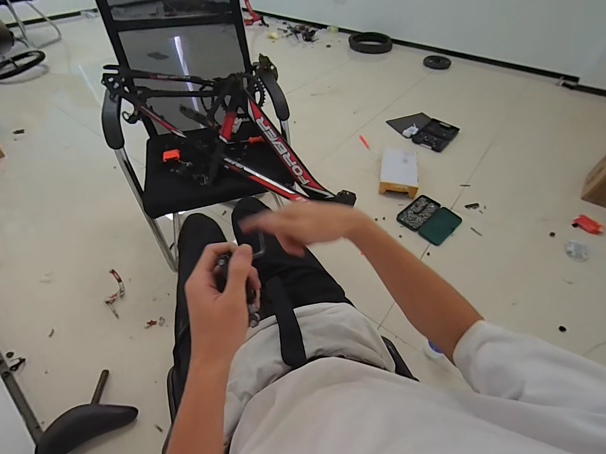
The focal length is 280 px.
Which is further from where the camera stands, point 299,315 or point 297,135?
point 297,135

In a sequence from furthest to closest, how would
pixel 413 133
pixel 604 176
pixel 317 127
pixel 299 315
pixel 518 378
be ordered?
pixel 317 127
pixel 413 133
pixel 604 176
pixel 299 315
pixel 518 378

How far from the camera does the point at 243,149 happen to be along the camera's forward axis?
100.4 cm

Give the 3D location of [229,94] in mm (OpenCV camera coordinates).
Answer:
(-226, -409, 855)

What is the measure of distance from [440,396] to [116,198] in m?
1.602

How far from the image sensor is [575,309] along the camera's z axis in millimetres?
1094

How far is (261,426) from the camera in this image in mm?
288

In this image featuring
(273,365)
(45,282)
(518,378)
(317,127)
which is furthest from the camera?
(317,127)

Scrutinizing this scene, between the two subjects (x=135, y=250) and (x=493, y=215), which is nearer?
(x=135, y=250)

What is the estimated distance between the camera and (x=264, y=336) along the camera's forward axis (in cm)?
40.3

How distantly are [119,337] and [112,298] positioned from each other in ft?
0.582

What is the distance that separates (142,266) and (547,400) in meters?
1.307

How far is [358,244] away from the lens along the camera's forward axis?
0.375m

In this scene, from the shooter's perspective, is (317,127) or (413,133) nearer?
(413,133)

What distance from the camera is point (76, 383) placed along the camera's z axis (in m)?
0.888

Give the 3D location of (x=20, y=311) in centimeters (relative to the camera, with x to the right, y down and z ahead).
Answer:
(-109.2, 32.7, 107.4)

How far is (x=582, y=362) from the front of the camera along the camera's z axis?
10.11 inches

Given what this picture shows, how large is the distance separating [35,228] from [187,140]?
3.246 ft

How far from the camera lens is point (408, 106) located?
204.8 cm

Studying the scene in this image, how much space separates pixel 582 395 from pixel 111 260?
1.457 metres

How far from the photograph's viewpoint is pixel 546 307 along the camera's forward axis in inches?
43.48

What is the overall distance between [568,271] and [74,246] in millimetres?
2221

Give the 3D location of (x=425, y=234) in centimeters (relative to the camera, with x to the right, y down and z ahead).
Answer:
(58.5, 3.8, 132.4)
